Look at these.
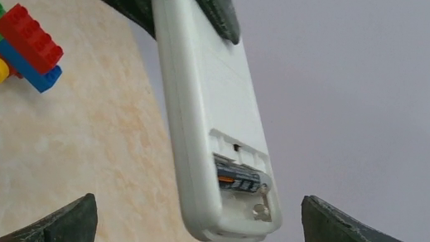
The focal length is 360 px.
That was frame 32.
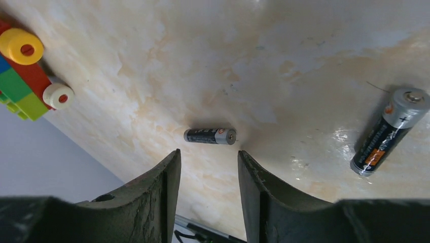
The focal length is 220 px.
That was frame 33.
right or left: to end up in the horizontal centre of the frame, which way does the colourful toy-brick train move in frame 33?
right
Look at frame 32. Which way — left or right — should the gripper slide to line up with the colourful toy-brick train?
left
